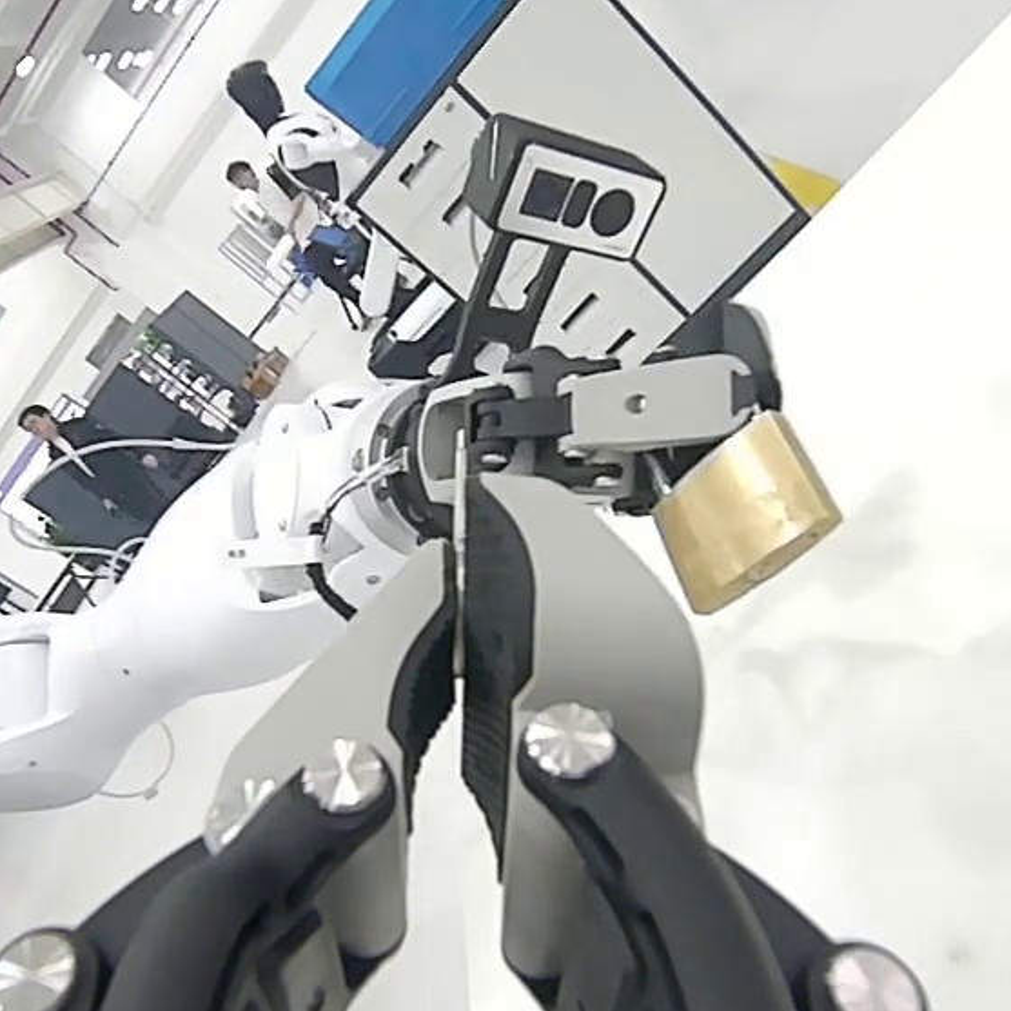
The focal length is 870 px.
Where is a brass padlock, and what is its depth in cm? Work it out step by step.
Pixel: (755, 501)
Endpoints: (671, 557), (812, 465)
Apparent size = sqrt((812 - 671)^2 + (557 - 465)^2) = 168 px
True size ≈ 4.2 cm
Depth = focal length * true size / apparent size = 870 * 4.2 / 168 = 21.8 cm
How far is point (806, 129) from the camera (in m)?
2.489
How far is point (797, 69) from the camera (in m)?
2.801
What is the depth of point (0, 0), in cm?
509.7
